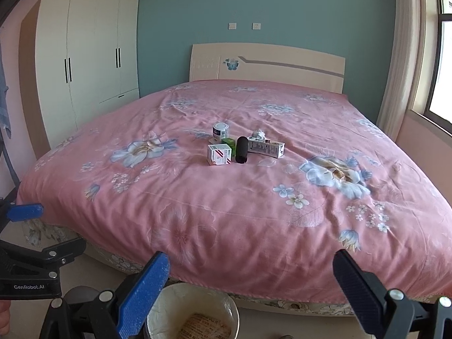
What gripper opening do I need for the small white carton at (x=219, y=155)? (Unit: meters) I'd say 0.064 meters.
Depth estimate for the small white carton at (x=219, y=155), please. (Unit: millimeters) I'd estimate 524 millimeters.
